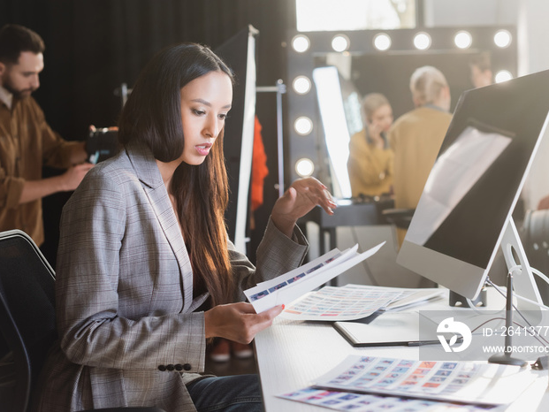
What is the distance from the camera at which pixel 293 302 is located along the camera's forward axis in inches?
50.3

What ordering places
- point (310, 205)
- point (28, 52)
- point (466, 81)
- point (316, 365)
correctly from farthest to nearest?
point (466, 81), point (28, 52), point (310, 205), point (316, 365)

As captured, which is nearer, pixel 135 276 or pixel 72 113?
pixel 135 276

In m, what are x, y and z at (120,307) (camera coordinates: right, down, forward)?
(-0.26, 0.17, 1.04)

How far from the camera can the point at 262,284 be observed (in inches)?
39.5

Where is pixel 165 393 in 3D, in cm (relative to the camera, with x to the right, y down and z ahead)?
(-19, 32, 105)

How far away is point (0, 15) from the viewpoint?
3467mm

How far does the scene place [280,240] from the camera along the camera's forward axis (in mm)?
1304

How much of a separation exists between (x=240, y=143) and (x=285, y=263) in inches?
48.2

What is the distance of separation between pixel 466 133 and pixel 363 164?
214 cm

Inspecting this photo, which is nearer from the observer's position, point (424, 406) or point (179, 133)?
point (424, 406)

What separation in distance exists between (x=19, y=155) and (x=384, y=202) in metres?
1.79

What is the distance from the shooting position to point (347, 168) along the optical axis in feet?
10.7

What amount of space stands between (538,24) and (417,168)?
3.81 ft

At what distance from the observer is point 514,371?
2.57 ft

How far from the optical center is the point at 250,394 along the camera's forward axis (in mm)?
1122

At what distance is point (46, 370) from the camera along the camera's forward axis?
1.03m

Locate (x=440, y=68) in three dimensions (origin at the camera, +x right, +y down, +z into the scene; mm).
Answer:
(888, -734, 3282)

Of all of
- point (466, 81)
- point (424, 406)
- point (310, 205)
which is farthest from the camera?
point (466, 81)

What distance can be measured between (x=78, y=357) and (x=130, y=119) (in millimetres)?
467

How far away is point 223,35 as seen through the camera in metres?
3.62

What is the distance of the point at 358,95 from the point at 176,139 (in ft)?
7.54

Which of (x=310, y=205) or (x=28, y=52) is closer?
(x=310, y=205)
